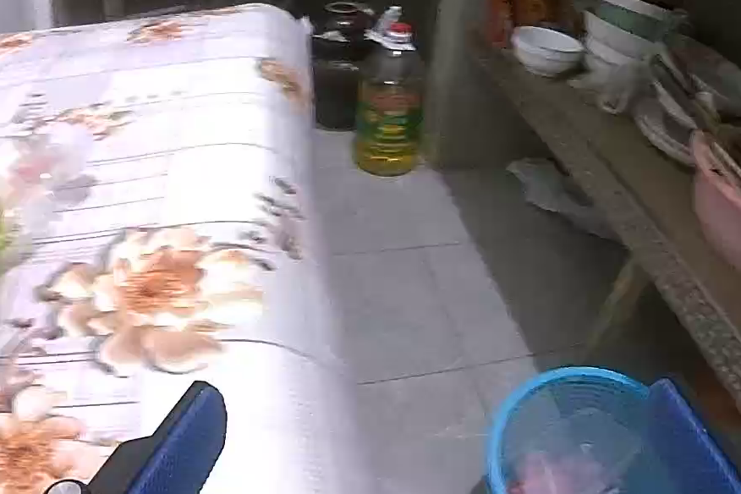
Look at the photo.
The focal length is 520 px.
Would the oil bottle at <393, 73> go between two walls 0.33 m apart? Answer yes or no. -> Yes.
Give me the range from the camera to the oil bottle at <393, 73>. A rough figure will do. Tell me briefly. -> The distance between the lens and the oil bottle at <393, 73> is 42 in.
